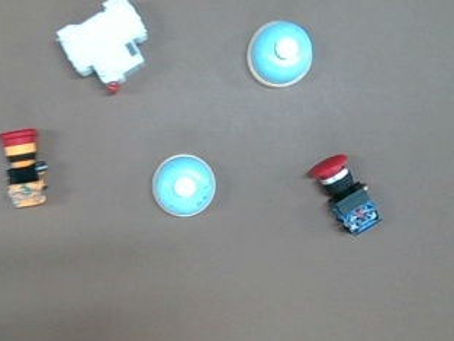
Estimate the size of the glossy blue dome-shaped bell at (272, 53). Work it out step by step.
Physical span ≈ 6.3 cm
Edge pixels: (247, 53), (312, 53)
Span in pixels = 312 - 247 = 65 px
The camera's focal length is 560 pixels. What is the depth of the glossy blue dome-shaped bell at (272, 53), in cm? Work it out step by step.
Distance from the camera = focal length × physical span / span in pixels = 560 × 6.3 / 65 = 54.3 cm
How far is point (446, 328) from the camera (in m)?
0.60
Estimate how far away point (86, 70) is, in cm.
55.1
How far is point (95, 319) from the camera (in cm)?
60.8
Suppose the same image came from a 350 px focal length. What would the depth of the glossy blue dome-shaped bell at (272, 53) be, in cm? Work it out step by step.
Distance from the camera = focal length × physical span / span in pixels = 350 × 6.3 / 65 = 33.9 cm
